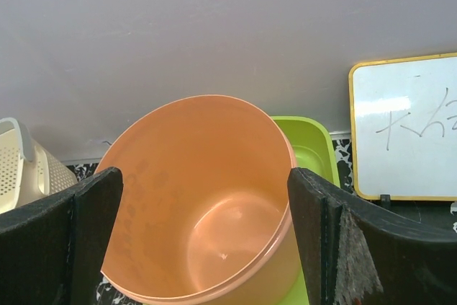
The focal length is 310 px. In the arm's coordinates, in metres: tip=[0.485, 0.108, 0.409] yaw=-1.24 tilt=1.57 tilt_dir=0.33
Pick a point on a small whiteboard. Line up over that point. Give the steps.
Small whiteboard: at (437, 105)
Where the gripper would land: (266, 268)
Offset right in the picture ≈ 0.255 m
Offset up in the picture ≈ 0.233 m
Picture right, in the arm's axes = (cos(yaw), sin(yaw)) = (cos(-1.24), sin(-1.24)) = (0.325, -0.946)
Picture up, in the arm's axes = (-sin(yaw), cos(yaw)) = (0.946, 0.325)
Move = offset right × picture right + offset up × picture up = 0.255 × (0.325, -0.946) + 0.233 × (0.946, 0.325) = (0.303, -0.166) m
Goal = tip + move = (0.485, 0.108) + (0.303, -0.166) = (0.788, -0.058) m
Distance to move = √(0.303² + (-0.166)²) = 0.345 m
Lined up already (within 0.02 m)? 0.345 ≥ 0.02, so no
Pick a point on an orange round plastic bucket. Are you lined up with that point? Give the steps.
Orange round plastic bucket: at (202, 249)
Where the gripper would land: (266, 268)
Offset right in the picture ≈ -0.138 m
Offset up in the picture ≈ 0.108 m
Picture right, in the arm's axes = (cos(yaw), sin(yaw)) = (cos(-1.24), sin(-1.24)) = (0.325, -0.946)
Picture up, in the arm's axes = (-sin(yaw), cos(yaw)) = (0.946, 0.325)
Move = offset right × picture right + offset up × picture up = -0.138 × (0.325, -0.946) + 0.108 × (0.946, 0.325) = (0.057, 0.166) m
Goal = tip + move = (0.485, 0.108) + (0.057, 0.166) = (0.542, 0.274) m
Distance to move = √(0.057² + 0.166²) = 0.176 m
Lined up (within 0.02 m)? 0.176 ≥ 0.02, so no
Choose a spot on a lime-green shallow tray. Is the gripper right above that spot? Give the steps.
Lime-green shallow tray: at (309, 137)
Where the gripper would land: (266, 268)
Offset right in the picture ≈ 0.071 m
Offset up in the picture ≈ 0.269 m
Picture right, in the arm's axes = (cos(yaw), sin(yaw)) = (cos(-1.24), sin(-1.24)) = (0.325, -0.946)
Picture up, in the arm's axes = (-sin(yaw), cos(yaw)) = (0.946, 0.325)
Move = offset right × picture right + offset up × picture up = 0.071 × (0.325, -0.946) + 0.269 × (0.946, 0.325) = (0.278, 0.020) m
Goal = tip + move = (0.485, 0.108) + (0.278, 0.020) = (0.763, 0.128) m
Distance to move = √(0.278² + 0.020²) = 0.279 m
Lined up (within 0.02 m)? 0.279 ≥ 0.02, so no
